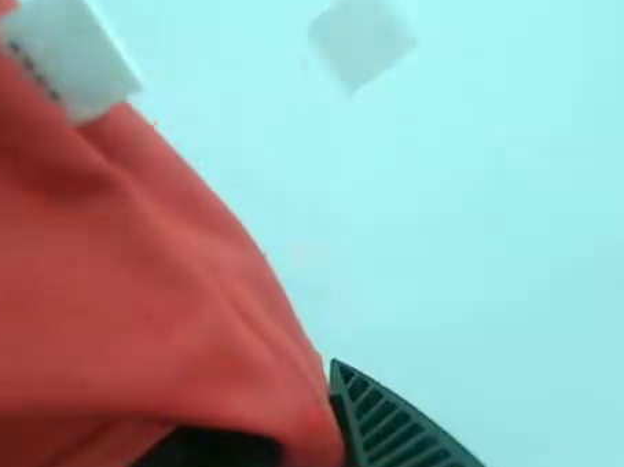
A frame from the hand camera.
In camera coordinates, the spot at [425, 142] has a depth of fifty-one centimetres.
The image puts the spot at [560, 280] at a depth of fifty-one centimetres.
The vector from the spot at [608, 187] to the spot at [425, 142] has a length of sixteen centimetres.
